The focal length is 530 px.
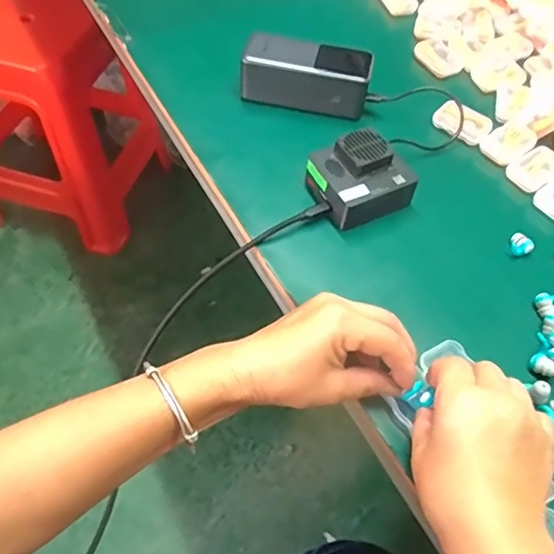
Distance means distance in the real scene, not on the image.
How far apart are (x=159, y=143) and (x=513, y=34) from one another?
0.903m

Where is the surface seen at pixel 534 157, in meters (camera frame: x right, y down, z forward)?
(0.254, -0.118, 0.524)

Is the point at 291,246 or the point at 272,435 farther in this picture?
the point at 272,435

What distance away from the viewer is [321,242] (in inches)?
18.11

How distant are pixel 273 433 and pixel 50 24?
3.190 ft

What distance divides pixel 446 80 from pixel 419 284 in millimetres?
294

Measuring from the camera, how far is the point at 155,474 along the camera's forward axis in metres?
1.049

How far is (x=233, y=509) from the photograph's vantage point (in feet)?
3.361

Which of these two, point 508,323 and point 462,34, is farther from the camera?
point 462,34

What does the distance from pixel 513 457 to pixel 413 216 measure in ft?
0.842

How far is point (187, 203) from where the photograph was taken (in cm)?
135.7

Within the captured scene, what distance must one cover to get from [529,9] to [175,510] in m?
0.990

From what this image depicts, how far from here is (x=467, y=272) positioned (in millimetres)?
456

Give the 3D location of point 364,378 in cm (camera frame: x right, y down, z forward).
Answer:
(5.7, 6.6, 34.3)

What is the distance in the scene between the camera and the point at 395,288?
445 millimetres

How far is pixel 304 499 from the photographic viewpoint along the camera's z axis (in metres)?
1.047

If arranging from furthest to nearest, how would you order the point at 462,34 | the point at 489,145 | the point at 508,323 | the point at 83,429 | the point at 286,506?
the point at 286,506
the point at 462,34
the point at 489,145
the point at 508,323
the point at 83,429

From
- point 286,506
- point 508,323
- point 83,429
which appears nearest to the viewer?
point 83,429

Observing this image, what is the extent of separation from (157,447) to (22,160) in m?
1.534

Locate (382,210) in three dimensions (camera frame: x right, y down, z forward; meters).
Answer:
(0.094, -0.060, 0.472)

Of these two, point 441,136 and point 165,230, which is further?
point 165,230

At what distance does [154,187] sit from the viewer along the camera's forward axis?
53.35 inches

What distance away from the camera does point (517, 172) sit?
51.7 centimetres
